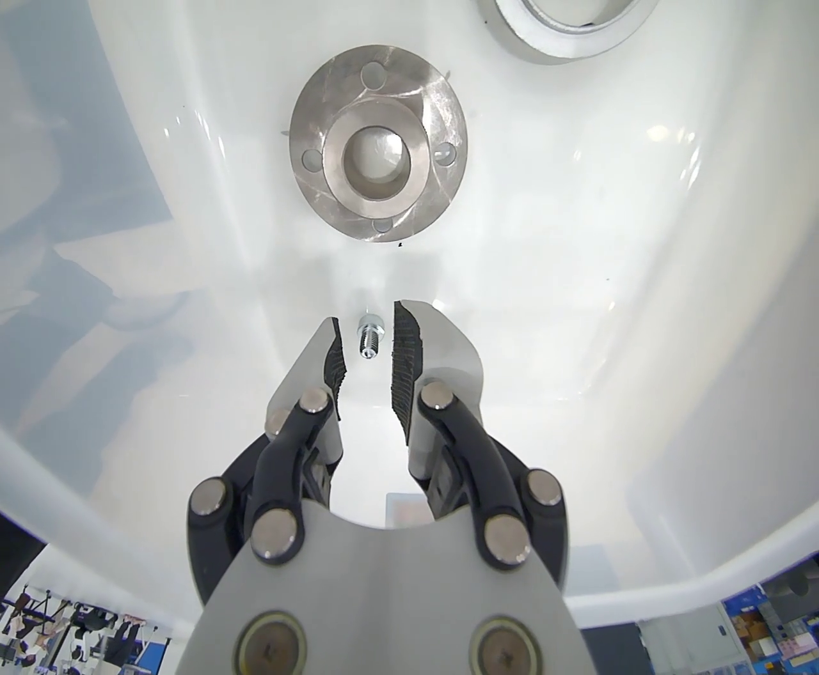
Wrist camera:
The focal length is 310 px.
the round metal flange real width: 2.2 in
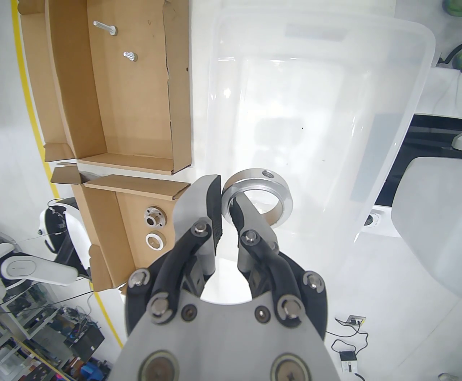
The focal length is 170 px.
the fitting real width: 1.8 in
